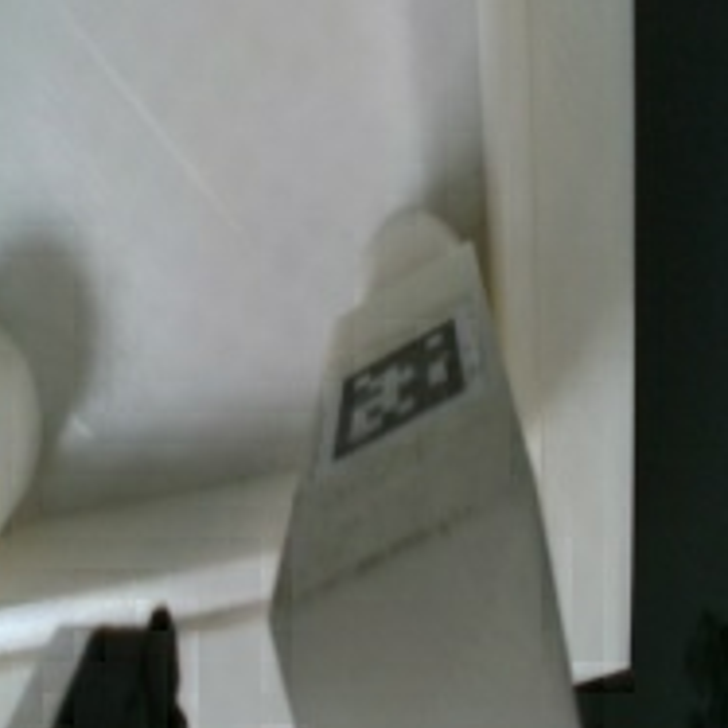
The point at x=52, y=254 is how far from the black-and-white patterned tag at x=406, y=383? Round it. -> 0.10 m.
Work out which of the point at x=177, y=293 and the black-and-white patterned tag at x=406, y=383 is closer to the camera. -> The black-and-white patterned tag at x=406, y=383.
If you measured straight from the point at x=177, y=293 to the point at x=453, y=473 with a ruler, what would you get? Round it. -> 0.10 m.
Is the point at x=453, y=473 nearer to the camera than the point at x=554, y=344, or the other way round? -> The point at x=453, y=473.
